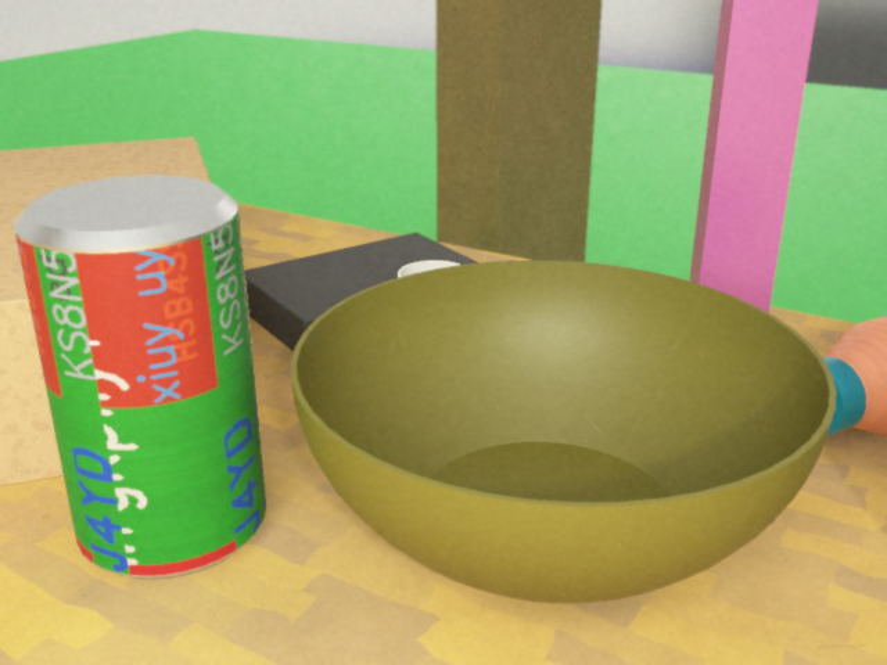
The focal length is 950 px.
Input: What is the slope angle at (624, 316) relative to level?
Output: ~71°.
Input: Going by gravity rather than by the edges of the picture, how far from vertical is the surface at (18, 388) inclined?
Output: ~0°.
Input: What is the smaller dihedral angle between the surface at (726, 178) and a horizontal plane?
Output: ~90°.
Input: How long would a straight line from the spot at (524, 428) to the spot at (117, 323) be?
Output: ~17.3 cm.
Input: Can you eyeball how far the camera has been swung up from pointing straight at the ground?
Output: ~65°.
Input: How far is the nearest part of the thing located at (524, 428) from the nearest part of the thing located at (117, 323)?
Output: ~1.5 cm.
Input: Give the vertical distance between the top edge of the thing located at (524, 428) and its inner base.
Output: ~6.3 cm.
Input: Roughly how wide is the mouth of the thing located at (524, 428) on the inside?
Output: ~16.9 cm.
